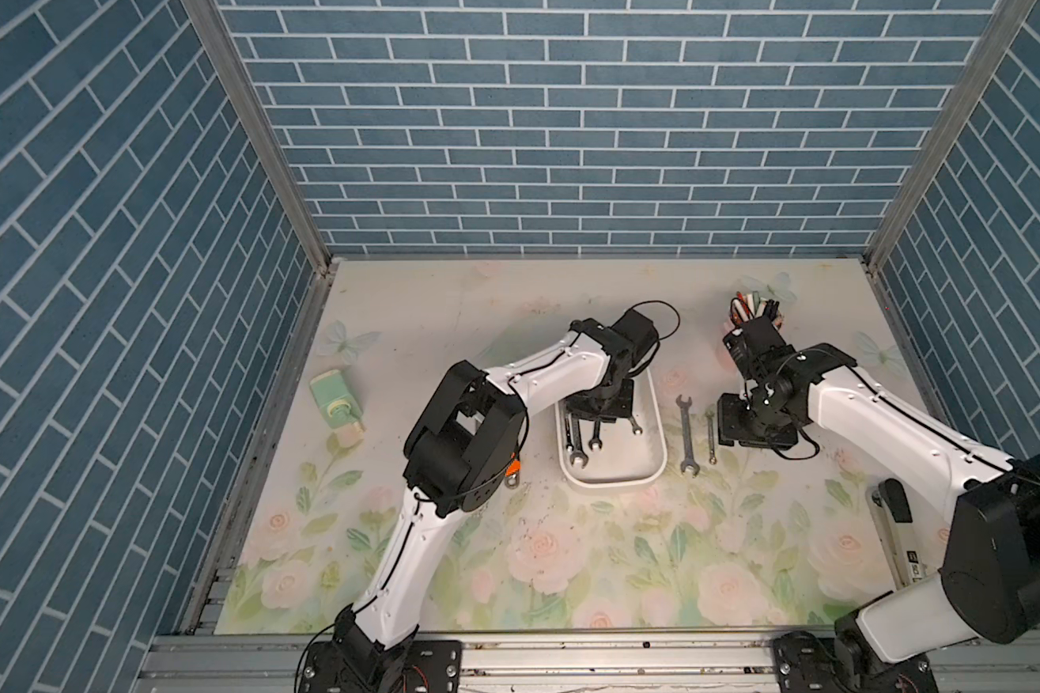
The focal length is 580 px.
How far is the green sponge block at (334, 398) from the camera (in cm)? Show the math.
Edge pixels: (323, 371), (346, 425)
Physical span ≈ 9.8 cm
Span in pixels = √((346 − 323)² + (425 − 371)²) = 59 px
Distance from the camera = focal length × physical span ÷ span in pixels = 580 × 9.8 ÷ 59 = 96.3 cm
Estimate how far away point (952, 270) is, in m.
1.027
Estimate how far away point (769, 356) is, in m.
0.698
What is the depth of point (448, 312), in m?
1.145
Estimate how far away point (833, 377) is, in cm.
60.3
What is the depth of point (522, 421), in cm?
57.4
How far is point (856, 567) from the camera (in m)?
0.845
